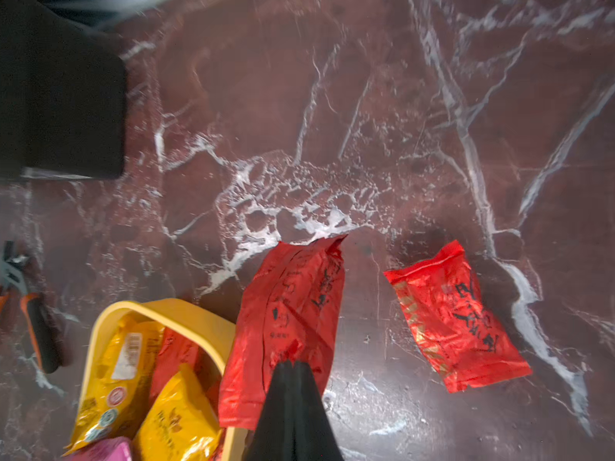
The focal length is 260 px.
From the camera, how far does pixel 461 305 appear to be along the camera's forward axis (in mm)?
176

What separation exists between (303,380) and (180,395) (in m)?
0.16

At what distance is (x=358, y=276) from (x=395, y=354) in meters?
0.07

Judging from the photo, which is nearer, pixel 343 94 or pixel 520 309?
pixel 520 309

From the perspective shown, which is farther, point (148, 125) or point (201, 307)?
point (148, 125)

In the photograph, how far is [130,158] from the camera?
30.8 centimetres

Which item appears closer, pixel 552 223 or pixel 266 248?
pixel 552 223

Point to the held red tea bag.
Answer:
[286, 303]

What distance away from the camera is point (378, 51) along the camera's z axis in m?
0.23

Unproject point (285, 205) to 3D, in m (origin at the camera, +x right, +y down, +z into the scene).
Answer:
(-0.022, -0.023, 0.250)

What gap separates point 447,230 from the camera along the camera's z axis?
212 mm

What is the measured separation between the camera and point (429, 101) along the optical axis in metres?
0.21

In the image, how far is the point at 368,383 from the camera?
228 millimetres

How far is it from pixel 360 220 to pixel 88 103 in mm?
310

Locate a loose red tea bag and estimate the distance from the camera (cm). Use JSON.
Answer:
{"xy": [454, 315], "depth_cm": 17.9}

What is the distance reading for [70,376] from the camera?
341 mm

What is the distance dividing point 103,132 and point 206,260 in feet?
0.61

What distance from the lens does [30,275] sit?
0.37 metres

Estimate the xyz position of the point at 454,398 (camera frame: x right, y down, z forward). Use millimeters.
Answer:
(113, 121, 210)
